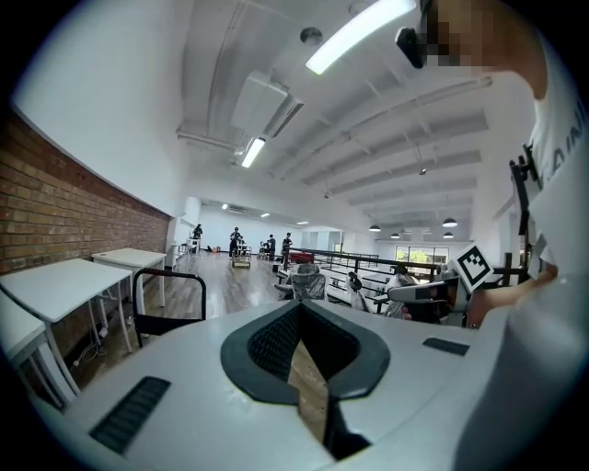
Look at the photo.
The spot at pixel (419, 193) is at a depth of 381.2 centimeters.
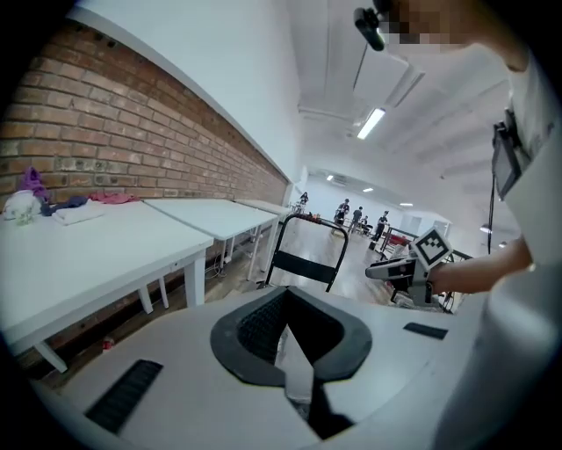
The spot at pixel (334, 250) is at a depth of 309.9 centimeters.
